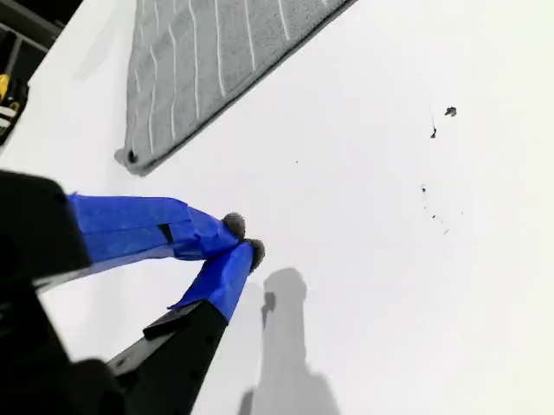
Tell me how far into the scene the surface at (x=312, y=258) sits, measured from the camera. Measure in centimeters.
15.2cm
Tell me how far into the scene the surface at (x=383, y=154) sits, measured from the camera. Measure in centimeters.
14.5cm
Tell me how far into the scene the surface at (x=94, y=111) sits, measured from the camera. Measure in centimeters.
38.9cm
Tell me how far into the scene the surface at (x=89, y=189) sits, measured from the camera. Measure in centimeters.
33.1cm
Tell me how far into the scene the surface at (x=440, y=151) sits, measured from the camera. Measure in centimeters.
13.0cm
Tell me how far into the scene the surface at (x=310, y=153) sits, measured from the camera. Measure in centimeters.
17.0cm
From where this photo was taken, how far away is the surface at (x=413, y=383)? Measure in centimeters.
11.4cm
